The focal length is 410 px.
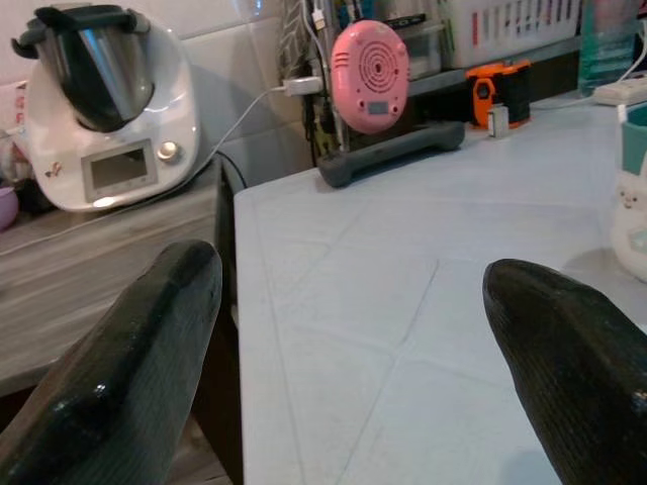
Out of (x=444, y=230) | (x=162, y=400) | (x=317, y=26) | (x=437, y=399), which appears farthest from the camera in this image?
(x=317, y=26)

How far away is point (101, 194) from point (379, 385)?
616 millimetres

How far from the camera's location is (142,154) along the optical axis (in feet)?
2.25

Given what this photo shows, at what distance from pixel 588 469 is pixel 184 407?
71mm

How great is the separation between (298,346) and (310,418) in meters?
0.06

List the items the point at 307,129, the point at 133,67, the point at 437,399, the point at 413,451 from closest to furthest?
the point at 413,451 → the point at 437,399 → the point at 133,67 → the point at 307,129

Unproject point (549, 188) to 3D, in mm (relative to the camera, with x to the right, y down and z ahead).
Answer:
(217, -52, 394)

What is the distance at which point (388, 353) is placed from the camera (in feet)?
0.81

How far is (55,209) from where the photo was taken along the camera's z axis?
2.634 feet

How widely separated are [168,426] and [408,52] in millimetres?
706

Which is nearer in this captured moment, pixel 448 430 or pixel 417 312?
pixel 448 430

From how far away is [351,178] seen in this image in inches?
22.53

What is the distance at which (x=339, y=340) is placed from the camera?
10.57 inches

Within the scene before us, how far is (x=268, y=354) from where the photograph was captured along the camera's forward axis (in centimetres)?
27.3

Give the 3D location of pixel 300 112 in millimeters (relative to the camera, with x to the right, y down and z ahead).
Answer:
(-68, -320, 1000)

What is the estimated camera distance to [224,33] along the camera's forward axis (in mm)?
912

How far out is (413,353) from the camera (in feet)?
0.79

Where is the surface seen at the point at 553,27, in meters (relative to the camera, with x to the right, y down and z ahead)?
(0.379, -0.360, 0.674)

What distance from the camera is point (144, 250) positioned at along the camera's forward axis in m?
0.50

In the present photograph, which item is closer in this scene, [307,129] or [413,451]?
[413,451]

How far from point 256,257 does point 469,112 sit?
0.48 m

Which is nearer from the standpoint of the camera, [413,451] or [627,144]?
[413,451]

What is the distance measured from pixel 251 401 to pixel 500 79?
1.834ft
